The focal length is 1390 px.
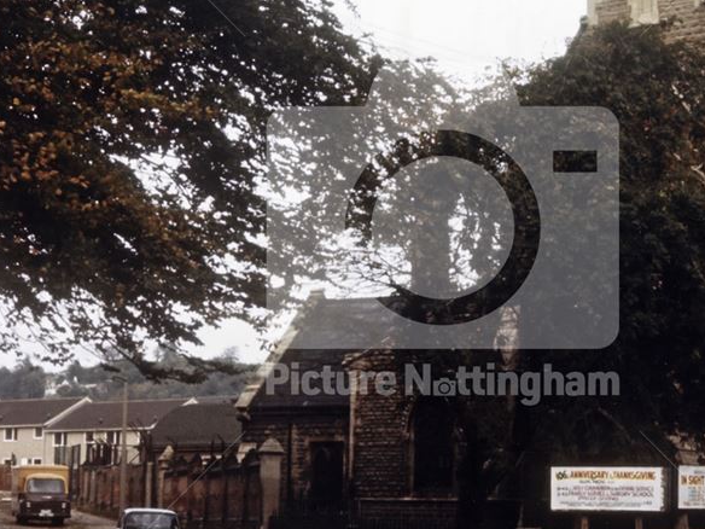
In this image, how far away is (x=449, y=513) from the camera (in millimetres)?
36408

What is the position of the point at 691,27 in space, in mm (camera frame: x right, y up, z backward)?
(8377, 5874, -33842)

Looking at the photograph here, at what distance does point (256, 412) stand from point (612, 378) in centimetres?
2128

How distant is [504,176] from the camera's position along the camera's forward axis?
79.6 feet

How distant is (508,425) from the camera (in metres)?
26.4

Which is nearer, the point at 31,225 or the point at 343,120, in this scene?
the point at 31,225

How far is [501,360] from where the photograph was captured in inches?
985

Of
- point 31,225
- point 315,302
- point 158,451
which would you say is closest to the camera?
point 31,225

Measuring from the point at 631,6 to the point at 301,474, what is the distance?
17177 millimetres

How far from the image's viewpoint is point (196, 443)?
53950 millimetres

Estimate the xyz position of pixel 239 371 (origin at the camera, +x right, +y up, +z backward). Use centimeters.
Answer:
(-178, -169, -2224)

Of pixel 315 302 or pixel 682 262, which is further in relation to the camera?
pixel 315 302

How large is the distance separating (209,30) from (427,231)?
16.9ft

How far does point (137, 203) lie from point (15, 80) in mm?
2356

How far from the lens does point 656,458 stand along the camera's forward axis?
24.9 meters

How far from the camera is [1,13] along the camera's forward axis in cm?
1843

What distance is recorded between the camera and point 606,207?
23.6 metres

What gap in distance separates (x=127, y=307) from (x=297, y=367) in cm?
2467

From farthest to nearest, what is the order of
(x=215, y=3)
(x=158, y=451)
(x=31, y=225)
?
(x=158, y=451)
(x=215, y=3)
(x=31, y=225)

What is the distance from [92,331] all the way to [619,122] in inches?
395

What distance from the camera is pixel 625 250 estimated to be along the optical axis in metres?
23.4

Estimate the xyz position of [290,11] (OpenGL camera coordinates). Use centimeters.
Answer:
(-109, 442, -2433)

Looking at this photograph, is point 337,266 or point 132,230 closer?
point 132,230
